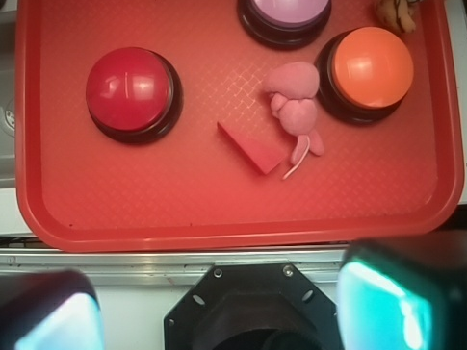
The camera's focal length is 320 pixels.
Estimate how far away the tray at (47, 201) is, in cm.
30.0
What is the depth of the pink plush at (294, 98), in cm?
28.2
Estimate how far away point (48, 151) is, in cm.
29.5
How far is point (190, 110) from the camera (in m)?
0.30
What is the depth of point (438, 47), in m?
0.29
